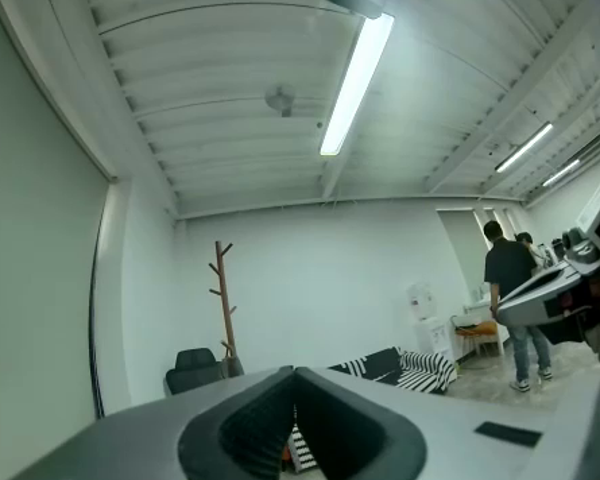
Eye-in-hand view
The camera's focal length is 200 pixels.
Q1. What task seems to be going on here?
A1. No clear task can be seen, as the gripper's jaws don't appear to be working on anything.

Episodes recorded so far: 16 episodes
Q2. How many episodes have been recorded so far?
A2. 16 episodes

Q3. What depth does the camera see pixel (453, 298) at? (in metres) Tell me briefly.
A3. Pixel (453, 298) sits about 2.92 meters away.

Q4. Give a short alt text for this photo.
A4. Gripper's view of a white office room

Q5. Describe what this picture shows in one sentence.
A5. A wide-angle view past a dark gripper shows a white-walled room with a wooden coat stand, a dark chair, black-and-white striped fabric, strip lights on the ceiling and people standing on the right.

